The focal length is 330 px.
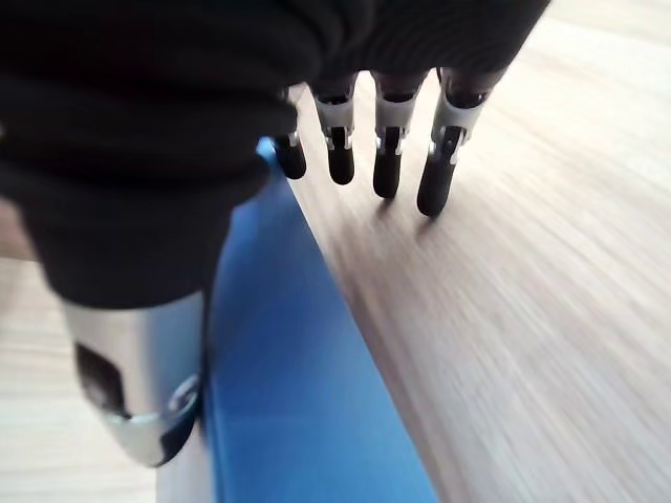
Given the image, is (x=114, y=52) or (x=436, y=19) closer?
(x=114, y=52)

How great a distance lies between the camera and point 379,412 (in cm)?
8.0

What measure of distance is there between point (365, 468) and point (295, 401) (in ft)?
0.067

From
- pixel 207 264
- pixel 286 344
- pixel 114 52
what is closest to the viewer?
pixel 114 52

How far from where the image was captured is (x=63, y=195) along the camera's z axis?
47 millimetres

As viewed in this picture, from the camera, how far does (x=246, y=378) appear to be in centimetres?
8.0

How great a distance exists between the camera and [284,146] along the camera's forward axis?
15.4 cm

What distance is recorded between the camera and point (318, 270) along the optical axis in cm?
10.8

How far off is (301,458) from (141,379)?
0.037 meters

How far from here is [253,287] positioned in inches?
3.91

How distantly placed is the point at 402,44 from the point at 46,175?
0.072m

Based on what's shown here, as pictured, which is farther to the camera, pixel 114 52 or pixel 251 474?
pixel 251 474

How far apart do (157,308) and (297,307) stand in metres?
0.043

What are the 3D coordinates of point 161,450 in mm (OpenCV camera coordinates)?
(-38, 44, 79)

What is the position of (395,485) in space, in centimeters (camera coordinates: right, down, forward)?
(1.6, 4.6, 7.0)

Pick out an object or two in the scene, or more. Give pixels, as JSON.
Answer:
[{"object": "blue folder", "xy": [283, 355]}]

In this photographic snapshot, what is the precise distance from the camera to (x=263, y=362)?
83 millimetres

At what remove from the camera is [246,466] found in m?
0.069
